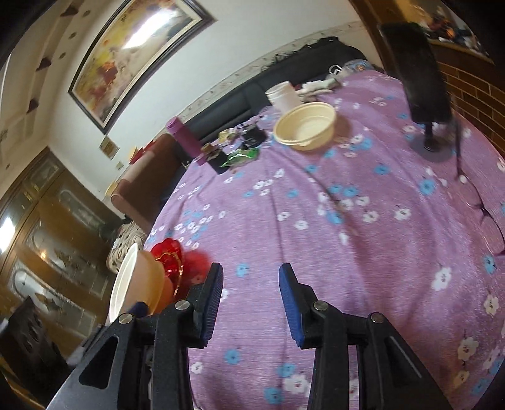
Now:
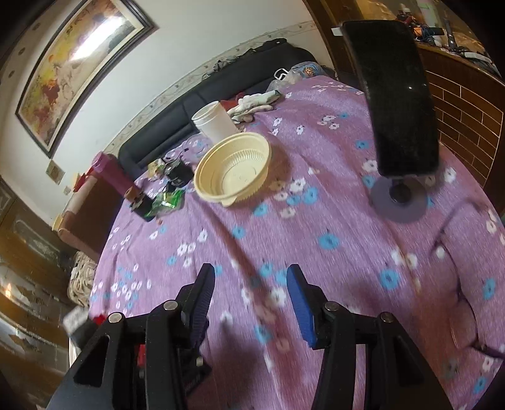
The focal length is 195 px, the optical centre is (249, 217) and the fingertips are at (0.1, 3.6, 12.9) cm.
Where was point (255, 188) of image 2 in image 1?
[324, 140]
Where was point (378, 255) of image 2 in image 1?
[417, 172]
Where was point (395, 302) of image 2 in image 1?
[433, 201]
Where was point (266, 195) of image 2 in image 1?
[332, 145]
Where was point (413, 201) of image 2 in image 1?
[442, 150]
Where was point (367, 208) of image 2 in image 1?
[408, 148]
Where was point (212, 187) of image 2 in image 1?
[289, 136]
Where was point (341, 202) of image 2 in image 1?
[389, 145]
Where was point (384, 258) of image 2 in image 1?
[421, 174]
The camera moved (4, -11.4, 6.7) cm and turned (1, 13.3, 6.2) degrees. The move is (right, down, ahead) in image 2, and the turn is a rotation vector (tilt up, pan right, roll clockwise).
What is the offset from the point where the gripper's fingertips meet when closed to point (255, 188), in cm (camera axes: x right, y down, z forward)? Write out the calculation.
In image 1: (324, 140)
Lens distortion: too large to triangulate
Depth ~ 30.6 cm
Right of the camera ~ 1.1 cm
Down from the camera ~ -4.7 cm
Offset = (right, down, depth) - fingertips = (1.1, -4.7, 30.6) - (0.1, 3.6, 12.9) = (1.0, -8.3, 17.7) cm
Between the fingers? no
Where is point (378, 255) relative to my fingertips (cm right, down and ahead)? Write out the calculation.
In image 1: (417, 172)
Lens distortion: too large to triangulate
Depth ~ 15.9 cm
Right of the camera ~ 12.9 cm
Down from the camera ~ 3.8 cm
Offset = (right, down, depth) - fingertips = (12.9, 3.8, 15.9) - (0.1, 3.6, 12.9) = (12.8, 0.2, 3.0) cm
Between the fingers? no
